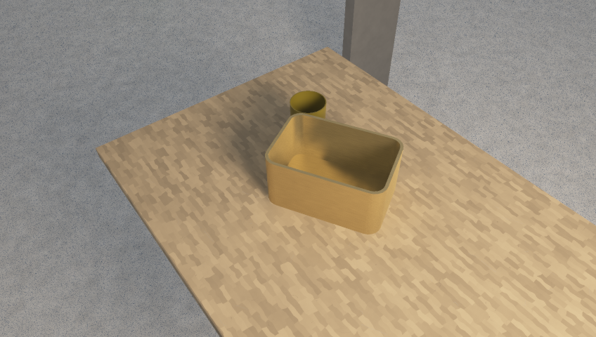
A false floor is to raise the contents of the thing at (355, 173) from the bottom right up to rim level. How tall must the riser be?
Approximately 10.9cm
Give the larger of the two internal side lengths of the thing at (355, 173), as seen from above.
Approximately 22.0cm
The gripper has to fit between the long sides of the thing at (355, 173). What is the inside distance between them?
Approximately 14.2cm
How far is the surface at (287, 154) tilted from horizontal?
Approximately 90°
